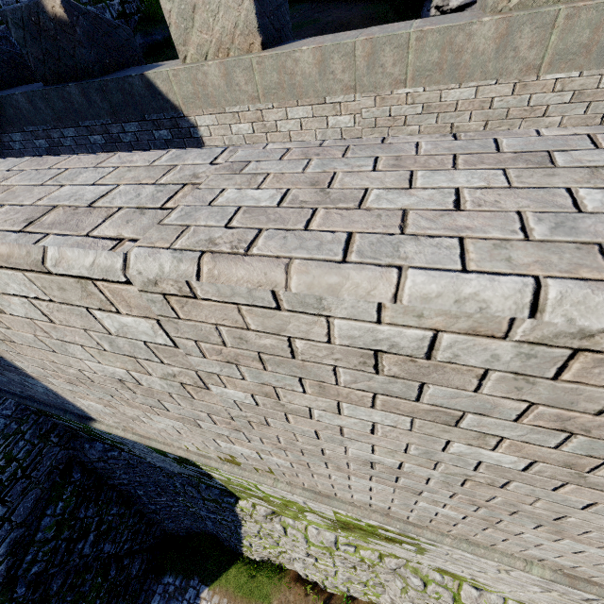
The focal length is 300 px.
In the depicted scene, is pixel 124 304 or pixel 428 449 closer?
pixel 124 304

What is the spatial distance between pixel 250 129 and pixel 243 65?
0.78m

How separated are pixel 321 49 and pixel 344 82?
0.44 metres

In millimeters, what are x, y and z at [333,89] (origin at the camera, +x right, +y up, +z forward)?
(405, 2724, 3865)

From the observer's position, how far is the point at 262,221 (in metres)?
0.99

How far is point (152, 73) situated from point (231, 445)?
516cm

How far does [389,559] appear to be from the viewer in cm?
845

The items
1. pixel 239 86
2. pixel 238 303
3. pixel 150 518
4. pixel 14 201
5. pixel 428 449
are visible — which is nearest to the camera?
pixel 238 303

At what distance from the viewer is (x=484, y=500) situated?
1.52m

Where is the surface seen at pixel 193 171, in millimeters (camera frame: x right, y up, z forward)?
(-504, 609, 1407)

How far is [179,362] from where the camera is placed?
141 cm

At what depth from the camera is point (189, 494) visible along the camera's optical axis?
1034 cm

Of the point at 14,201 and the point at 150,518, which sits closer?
the point at 14,201

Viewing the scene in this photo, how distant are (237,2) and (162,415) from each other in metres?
4.81

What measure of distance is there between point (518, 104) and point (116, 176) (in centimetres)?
423

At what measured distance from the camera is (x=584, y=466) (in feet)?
3.27

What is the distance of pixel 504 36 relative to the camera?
3.09 meters

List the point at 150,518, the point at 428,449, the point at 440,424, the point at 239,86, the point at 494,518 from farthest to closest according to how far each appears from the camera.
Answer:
the point at 150,518
the point at 239,86
the point at 494,518
the point at 428,449
the point at 440,424

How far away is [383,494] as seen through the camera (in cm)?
201

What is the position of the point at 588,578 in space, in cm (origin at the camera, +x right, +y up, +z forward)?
(190, -184, 201)

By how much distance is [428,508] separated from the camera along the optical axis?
1926 mm

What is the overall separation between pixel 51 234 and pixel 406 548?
28.4 ft

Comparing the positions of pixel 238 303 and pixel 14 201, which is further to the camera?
pixel 14 201
